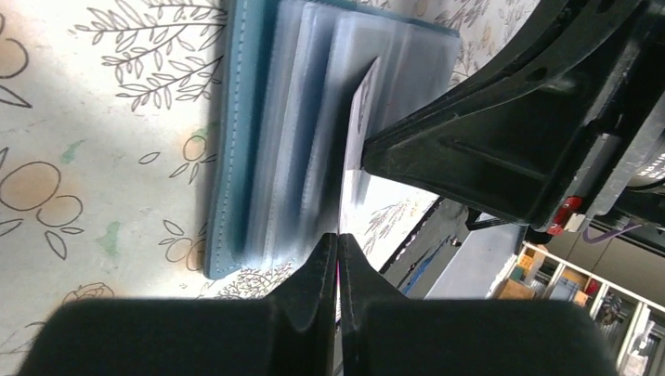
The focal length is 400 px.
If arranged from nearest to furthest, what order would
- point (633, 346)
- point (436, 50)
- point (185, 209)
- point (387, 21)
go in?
1. point (185, 209)
2. point (387, 21)
3. point (436, 50)
4. point (633, 346)

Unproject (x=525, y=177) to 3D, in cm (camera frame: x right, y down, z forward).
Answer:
(8.4, -0.4, 17.1)

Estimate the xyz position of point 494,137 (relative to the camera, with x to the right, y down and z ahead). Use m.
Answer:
(0.070, -0.022, 0.169)

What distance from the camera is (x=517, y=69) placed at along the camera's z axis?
167 millimetres

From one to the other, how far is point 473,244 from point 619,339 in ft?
13.137

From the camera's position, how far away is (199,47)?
0.370 feet

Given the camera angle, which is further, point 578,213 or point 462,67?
point 462,67

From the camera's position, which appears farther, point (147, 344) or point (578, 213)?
point (578, 213)

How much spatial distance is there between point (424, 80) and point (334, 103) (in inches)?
3.04

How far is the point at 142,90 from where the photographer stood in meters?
0.106

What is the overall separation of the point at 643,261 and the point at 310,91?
4.739 metres

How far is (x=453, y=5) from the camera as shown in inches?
8.50

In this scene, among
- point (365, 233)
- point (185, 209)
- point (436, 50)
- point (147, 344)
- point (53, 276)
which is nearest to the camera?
point (147, 344)

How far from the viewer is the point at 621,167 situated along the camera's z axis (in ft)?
0.506

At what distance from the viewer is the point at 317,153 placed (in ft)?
0.481

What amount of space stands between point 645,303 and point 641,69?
4522mm

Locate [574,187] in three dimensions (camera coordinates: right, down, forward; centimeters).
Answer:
(9.9, 0.0, 15.9)

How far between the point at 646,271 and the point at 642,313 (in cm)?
41.1

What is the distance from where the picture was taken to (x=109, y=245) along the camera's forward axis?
0.116m

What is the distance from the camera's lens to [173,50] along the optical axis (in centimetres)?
10.8

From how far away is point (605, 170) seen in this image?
15.8 centimetres

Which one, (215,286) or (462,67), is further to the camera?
(462,67)

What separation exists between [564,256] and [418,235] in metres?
4.502
